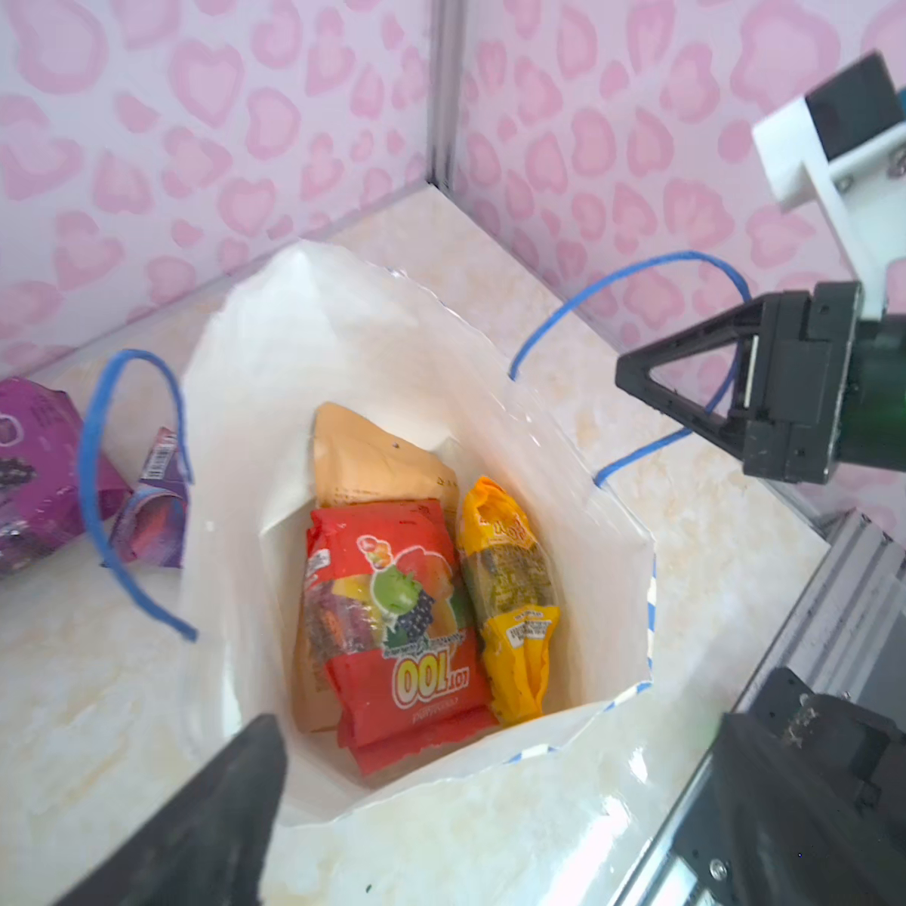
In a left-right flipped copy of this image, is the gripper to the left or right of the plain tan pouch?
Left.
Should someone push the plain tan pouch rightward, as the camera sees it, to bring it within the gripper's reach?
Yes.
Do you disagree or agree: the gripper isn't to the right of the red fruit packet at pixel <393, 620> in the wrist camera image.
Disagree.
